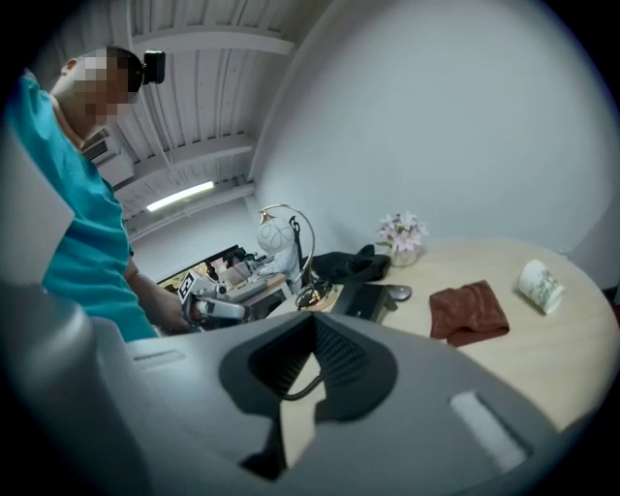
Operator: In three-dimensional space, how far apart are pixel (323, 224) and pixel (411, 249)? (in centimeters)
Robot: My estimate is 140.1 cm.
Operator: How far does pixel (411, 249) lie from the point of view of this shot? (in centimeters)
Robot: About 40.6 cm.
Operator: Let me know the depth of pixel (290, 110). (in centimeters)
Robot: Its depth is about 130.6 cm.
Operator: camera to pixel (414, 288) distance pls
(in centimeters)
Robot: 35.3 cm.
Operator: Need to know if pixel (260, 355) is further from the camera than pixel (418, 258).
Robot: no
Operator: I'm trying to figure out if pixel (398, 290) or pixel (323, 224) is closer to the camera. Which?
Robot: Looks like pixel (398, 290).
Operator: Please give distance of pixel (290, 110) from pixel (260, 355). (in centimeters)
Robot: That's roughly 199.7 cm.
